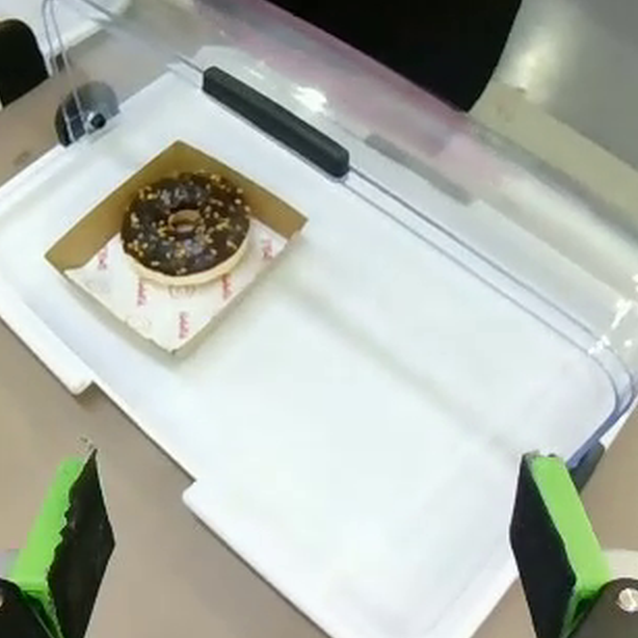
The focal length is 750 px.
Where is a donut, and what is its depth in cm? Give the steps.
Position in the image: (190, 219)
Edges: (121, 229), (248, 229)
Apparent size = 248 - 121 = 127 px
Real size: about 9.2 cm
Distance = focal length * real size / apparent size = 750 * 9.2 / 127 = 54.3 cm
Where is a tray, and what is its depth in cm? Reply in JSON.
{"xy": [350, 441], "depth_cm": 46.8}
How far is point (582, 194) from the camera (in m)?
0.370
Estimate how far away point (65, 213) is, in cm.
56.0
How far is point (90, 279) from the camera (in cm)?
53.0
